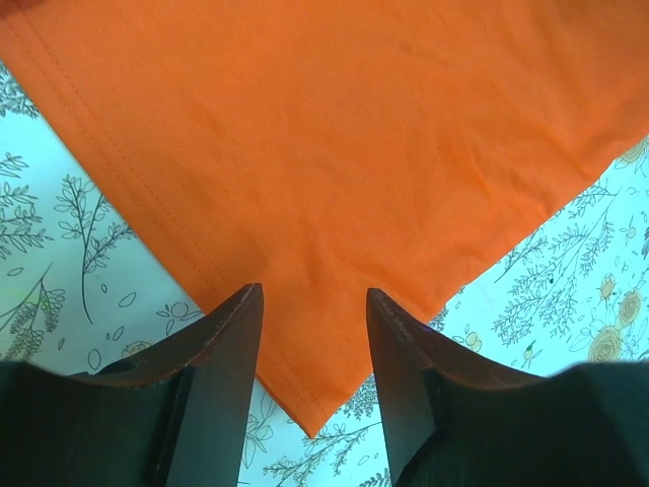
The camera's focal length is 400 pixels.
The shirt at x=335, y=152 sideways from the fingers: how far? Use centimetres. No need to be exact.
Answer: Right 1 centimetre
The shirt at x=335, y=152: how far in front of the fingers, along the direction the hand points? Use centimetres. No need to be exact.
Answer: 9 centimetres
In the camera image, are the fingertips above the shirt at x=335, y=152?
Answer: No
